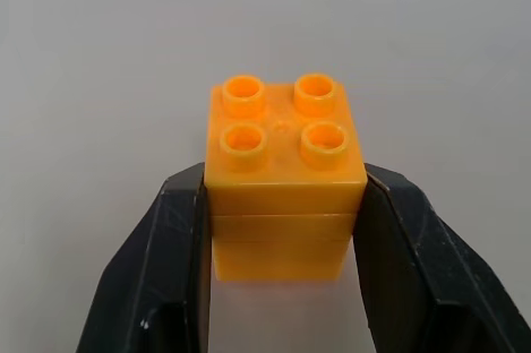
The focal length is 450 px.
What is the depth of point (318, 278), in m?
0.101
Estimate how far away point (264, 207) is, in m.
0.086
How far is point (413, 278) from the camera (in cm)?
6.3
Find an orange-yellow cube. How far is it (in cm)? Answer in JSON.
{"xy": [282, 180], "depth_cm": 8.2}
